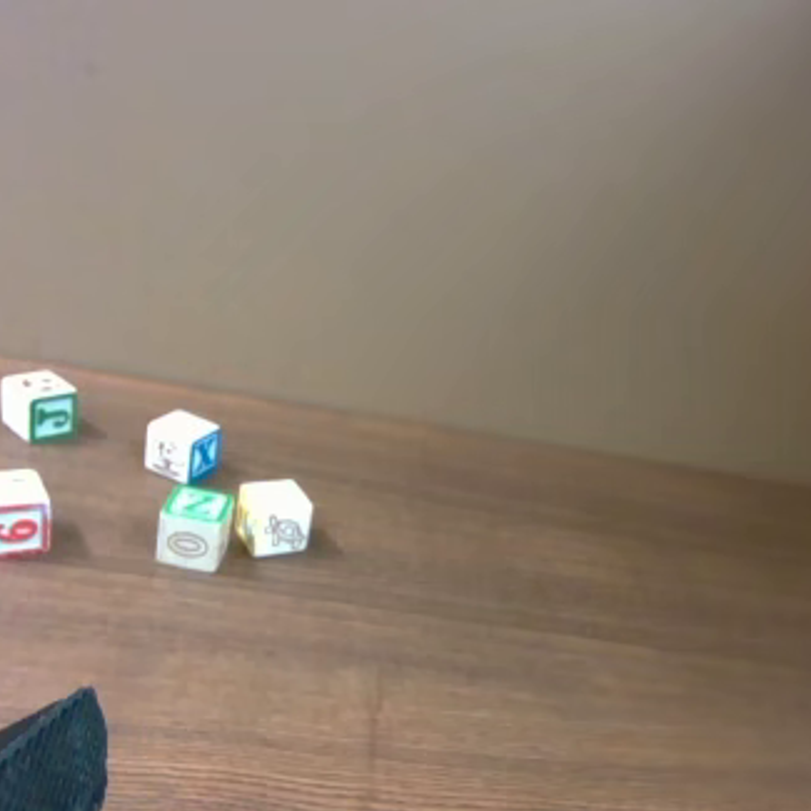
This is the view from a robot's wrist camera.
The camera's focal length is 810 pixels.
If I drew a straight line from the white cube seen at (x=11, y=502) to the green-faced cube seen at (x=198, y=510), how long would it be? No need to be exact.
8 centimetres.
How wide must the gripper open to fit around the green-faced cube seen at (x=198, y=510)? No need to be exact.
3 centimetres.
